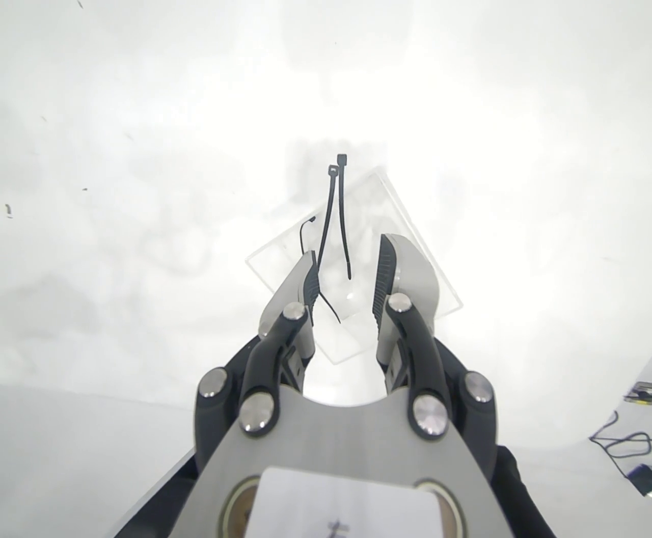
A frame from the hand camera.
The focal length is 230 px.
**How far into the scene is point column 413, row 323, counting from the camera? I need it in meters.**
0.076

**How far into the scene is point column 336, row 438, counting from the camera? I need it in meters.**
0.053

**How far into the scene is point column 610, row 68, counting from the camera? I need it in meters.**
0.120

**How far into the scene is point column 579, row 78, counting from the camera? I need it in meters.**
0.123

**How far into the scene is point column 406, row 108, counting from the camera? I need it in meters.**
0.136

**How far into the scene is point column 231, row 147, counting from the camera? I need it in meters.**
0.153

